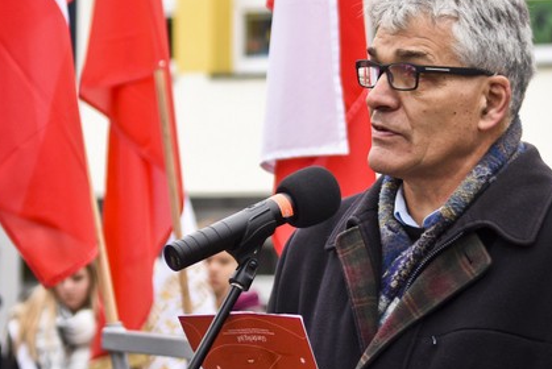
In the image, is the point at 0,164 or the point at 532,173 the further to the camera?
the point at 0,164

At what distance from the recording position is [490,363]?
2896 mm

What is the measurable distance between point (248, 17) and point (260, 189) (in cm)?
151

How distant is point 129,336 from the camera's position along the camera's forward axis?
4.78 m

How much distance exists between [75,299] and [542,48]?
6.44 metres

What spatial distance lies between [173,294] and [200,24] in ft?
24.5

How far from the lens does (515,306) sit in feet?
9.59

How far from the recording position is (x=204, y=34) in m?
14.0

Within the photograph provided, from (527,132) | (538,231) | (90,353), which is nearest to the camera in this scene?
(538,231)

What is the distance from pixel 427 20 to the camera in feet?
10.0

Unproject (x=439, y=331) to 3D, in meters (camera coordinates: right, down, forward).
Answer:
(0.30, 0.27, 2.95)

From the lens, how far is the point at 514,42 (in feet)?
10.2

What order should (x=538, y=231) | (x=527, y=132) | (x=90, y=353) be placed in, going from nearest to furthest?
(x=538, y=231)
(x=90, y=353)
(x=527, y=132)

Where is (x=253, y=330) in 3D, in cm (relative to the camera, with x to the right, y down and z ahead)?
(-4, 25, 278)

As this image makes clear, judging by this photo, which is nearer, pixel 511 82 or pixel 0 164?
pixel 511 82

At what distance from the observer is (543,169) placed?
3.13m

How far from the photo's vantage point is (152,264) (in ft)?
19.6

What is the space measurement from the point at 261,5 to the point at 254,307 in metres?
7.10

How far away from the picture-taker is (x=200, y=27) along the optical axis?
13963mm

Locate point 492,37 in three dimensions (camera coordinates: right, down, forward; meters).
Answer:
(0.41, -0.28, 3.08)

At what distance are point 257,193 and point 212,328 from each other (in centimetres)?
1121

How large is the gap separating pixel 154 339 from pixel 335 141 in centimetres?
101
